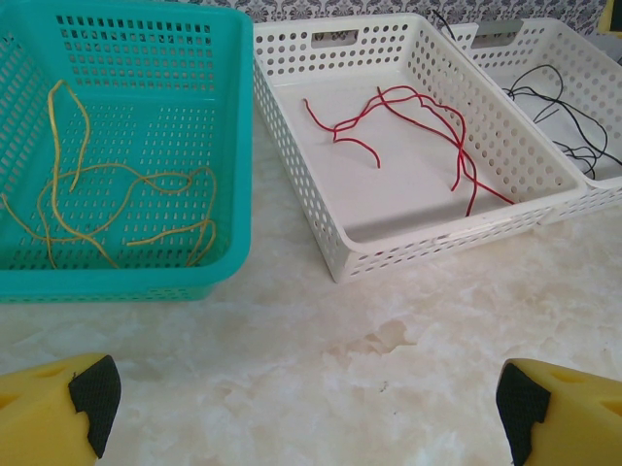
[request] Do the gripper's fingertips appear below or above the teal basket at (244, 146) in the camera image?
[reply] Below
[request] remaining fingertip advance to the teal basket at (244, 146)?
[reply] About 23.7 cm
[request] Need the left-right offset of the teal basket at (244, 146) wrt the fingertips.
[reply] 5.1 cm to the left
